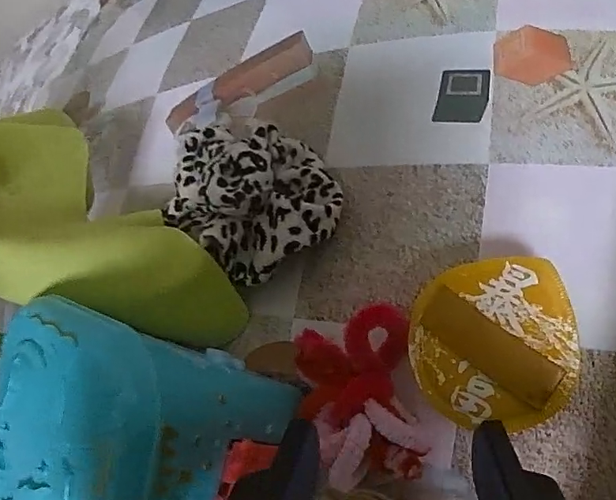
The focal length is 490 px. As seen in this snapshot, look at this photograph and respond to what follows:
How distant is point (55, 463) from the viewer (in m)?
0.101

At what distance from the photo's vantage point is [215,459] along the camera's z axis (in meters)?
0.119

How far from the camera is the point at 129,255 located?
0.146 metres

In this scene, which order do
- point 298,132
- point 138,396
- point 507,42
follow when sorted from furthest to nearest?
1. point 298,132
2. point 507,42
3. point 138,396

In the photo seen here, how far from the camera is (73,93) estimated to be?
36.9 centimetres

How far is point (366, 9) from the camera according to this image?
8.51 inches

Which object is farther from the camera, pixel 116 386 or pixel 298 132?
pixel 298 132

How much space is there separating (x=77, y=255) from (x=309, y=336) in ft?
0.263

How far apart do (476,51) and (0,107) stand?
22.54 inches

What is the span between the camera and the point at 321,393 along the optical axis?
14.9 cm

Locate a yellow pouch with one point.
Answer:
[497, 352]

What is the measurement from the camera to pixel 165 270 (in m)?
0.152

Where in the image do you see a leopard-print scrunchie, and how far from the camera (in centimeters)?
[255,203], 17.0 centimeters

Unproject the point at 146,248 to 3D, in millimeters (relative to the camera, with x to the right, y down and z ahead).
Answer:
(-51, -1, 147)

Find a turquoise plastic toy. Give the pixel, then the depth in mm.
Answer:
[96, 420], 99 mm

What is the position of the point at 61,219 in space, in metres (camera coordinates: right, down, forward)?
(-0.080, -0.012, 0.143)

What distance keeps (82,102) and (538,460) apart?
1.259ft

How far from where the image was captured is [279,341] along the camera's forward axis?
18.2 centimetres

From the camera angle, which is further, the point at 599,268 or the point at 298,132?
the point at 298,132

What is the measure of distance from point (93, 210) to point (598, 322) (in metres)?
0.277
